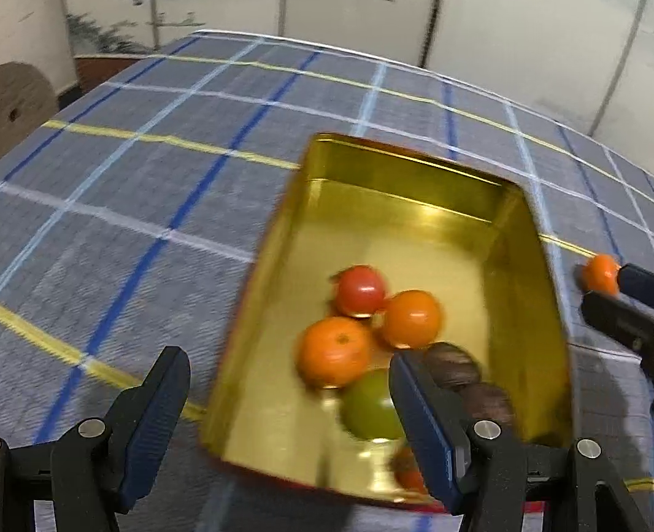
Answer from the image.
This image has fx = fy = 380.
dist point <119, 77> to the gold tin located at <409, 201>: 17 inches
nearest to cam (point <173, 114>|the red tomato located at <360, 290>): the red tomato located at <360, 290>
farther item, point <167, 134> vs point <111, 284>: point <167, 134>
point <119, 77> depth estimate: 16 inches
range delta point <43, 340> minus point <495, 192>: -4 inches
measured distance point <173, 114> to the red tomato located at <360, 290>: 11 inches
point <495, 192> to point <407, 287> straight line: 5 inches
